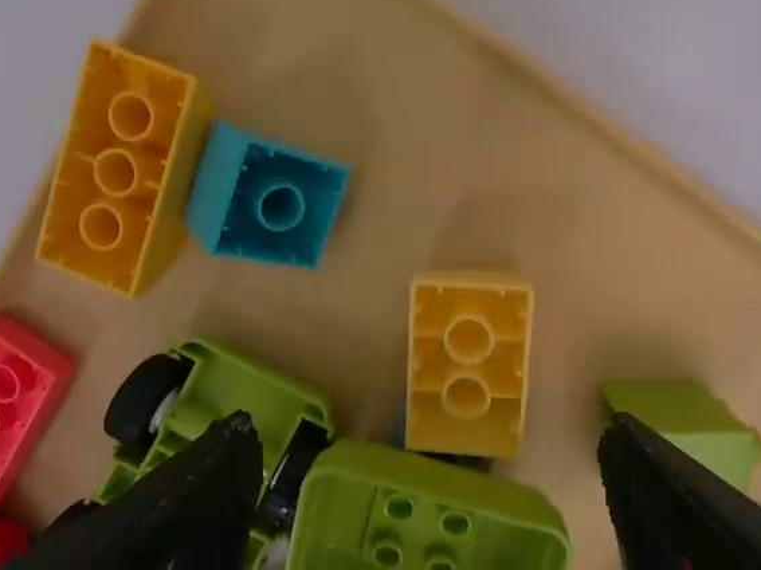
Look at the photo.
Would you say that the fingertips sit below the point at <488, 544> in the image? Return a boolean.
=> False
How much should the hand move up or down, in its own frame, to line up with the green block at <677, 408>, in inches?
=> Down: 1.1 inches
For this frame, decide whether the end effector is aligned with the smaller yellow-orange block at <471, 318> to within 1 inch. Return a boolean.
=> True
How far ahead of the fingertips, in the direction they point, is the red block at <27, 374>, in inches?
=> 2.7 inches
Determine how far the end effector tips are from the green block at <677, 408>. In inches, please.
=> 3.3 inches
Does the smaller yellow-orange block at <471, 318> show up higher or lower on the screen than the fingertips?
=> Higher
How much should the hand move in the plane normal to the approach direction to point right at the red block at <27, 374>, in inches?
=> Left: 5.3 inches, down: 1.6 inches
